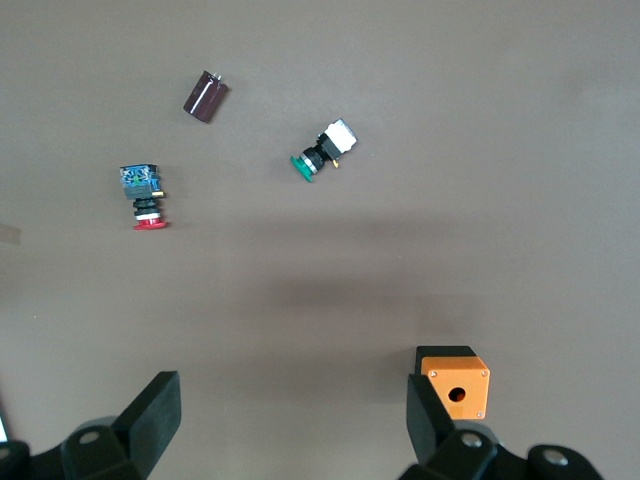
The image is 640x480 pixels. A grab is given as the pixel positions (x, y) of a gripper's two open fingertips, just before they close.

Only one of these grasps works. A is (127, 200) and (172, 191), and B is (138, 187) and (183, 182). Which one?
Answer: A

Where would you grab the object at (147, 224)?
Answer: [[145, 159], [151, 231]]

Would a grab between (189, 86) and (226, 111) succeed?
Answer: Yes

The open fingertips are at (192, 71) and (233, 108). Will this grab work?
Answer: Yes

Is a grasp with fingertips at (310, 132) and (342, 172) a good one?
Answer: Yes

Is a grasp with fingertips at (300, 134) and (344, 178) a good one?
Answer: Yes

